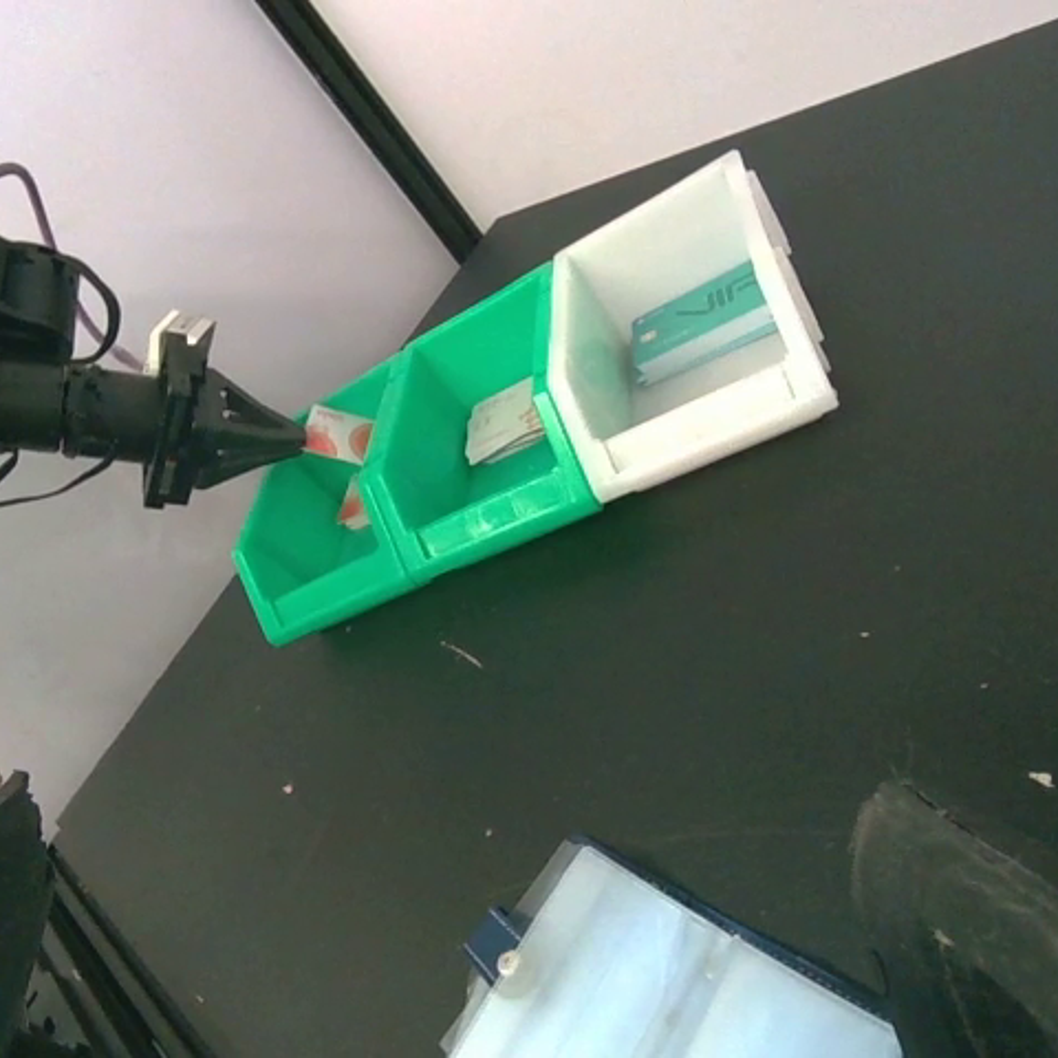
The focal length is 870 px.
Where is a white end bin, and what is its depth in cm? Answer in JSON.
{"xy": [638, 435], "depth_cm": 42.3}
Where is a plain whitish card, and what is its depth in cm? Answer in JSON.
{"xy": [505, 424], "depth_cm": 57.3}
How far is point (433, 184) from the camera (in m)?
0.90
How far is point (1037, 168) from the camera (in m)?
0.43
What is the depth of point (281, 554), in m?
0.58
